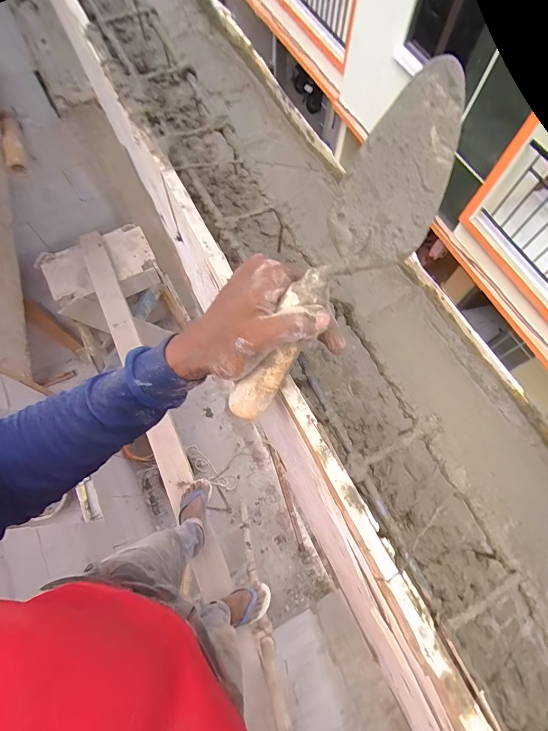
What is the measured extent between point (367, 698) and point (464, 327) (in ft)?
4.535

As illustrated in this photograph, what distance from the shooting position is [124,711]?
0.252 m

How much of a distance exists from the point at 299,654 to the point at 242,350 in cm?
205.6

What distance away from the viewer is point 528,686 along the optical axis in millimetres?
306

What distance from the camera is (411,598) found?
24.8cm

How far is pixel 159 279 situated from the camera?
2.047 meters

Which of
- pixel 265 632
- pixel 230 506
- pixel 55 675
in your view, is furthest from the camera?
pixel 230 506

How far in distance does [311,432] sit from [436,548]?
185 mm

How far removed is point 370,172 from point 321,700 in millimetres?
1742

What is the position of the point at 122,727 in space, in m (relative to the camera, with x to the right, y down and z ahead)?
(-0.103, 0.245, 0.241)

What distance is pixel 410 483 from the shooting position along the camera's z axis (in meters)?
0.364

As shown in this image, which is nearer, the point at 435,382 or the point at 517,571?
the point at 517,571

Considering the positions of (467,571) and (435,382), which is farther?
(435,382)

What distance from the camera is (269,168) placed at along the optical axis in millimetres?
458

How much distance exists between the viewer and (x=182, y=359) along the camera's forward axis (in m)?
0.283

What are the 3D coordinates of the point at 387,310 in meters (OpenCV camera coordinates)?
(0.145, -0.070, 0.451)

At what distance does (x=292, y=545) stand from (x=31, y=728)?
246.7 centimetres

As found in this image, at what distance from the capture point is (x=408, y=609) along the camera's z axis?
0.806ft

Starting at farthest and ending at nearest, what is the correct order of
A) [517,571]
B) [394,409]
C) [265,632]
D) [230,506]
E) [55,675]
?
1. [230,506]
2. [265,632]
3. [394,409]
4. [517,571]
5. [55,675]

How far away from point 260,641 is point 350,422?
1224 mm

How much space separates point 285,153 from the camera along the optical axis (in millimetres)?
589

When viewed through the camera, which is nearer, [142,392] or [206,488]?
[142,392]

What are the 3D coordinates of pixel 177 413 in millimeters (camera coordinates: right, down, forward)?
(-775, 384, 2853)
